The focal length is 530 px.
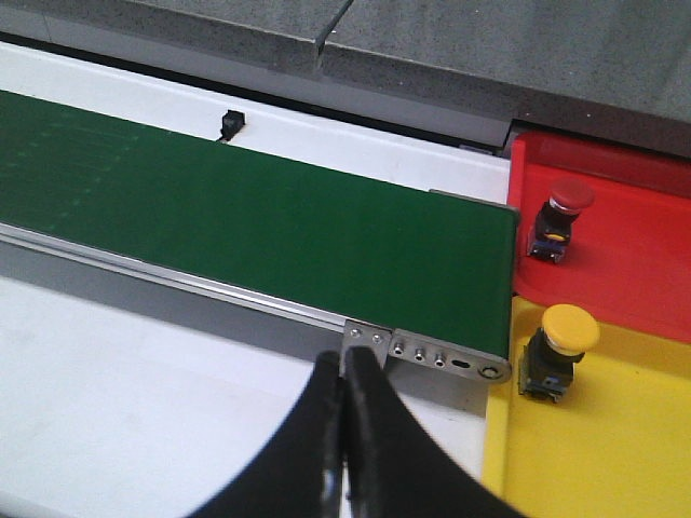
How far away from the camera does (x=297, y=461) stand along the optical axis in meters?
0.072

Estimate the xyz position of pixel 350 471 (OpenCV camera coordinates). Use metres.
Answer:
(0.001, 0.039, 0.094)

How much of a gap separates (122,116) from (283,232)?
1.051 ft

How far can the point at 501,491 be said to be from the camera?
0.335 meters

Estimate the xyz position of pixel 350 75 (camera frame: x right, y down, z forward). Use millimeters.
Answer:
(9, -190, 589)

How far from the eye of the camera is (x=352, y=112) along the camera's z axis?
637mm

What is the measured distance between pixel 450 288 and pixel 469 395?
0.086m

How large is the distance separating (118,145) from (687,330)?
49.3 centimetres

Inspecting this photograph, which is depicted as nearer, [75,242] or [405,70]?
[75,242]

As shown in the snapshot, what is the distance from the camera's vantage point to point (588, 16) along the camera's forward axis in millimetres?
679

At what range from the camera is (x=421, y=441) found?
0.077m

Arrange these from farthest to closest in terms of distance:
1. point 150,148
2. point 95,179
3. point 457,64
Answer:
point 457,64, point 150,148, point 95,179

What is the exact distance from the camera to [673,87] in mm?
566

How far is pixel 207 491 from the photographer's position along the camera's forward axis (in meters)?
0.345

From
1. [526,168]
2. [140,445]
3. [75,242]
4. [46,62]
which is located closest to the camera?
[140,445]

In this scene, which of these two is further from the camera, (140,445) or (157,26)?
(157,26)

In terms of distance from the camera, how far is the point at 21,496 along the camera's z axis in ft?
1.097

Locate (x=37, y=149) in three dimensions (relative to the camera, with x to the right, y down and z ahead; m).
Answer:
(-0.259, -0.082, 0.456)

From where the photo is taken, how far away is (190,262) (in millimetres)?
384

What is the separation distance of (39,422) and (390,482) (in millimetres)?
380

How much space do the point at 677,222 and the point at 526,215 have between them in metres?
0.159

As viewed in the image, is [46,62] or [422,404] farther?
[46,62]

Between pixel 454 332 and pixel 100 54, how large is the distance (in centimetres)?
58.4
